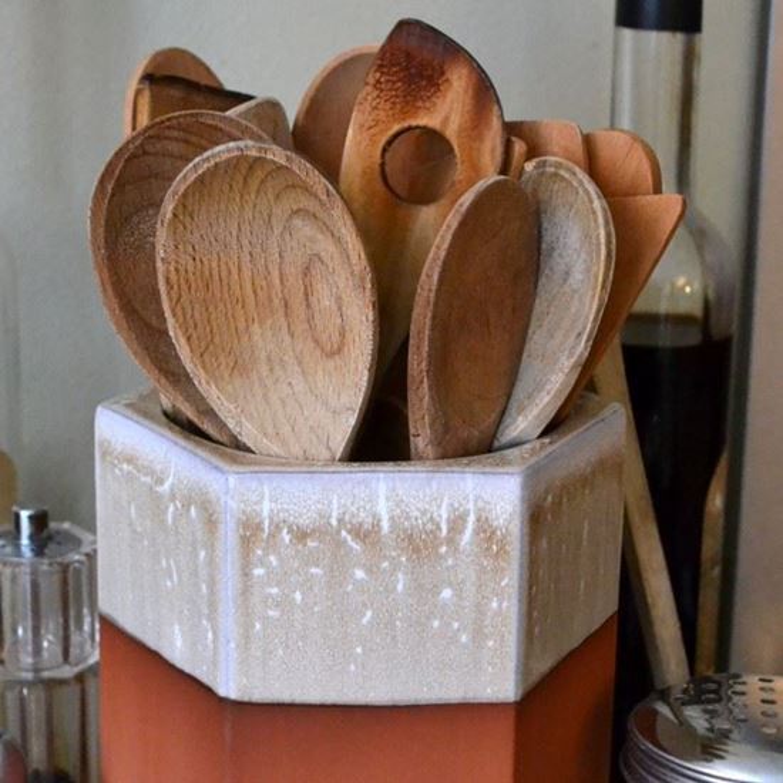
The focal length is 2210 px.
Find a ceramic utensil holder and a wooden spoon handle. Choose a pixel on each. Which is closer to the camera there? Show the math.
Ceramic utensil holder: pixel (360, 563), depth: about 59.5 cm
Wooden spoon handle: pixel (645, 541), depth: about 71.9 cm
Comparison: 59.5 < 71.9
Answer: ceramic utensil holder
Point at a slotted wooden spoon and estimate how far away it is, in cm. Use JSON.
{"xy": [397, 114], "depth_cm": 63.2}
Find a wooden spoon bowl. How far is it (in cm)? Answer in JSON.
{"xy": [135, 245], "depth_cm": 64.1}
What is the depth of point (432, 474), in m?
0.59
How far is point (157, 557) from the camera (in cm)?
62.7
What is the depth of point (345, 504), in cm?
59.2
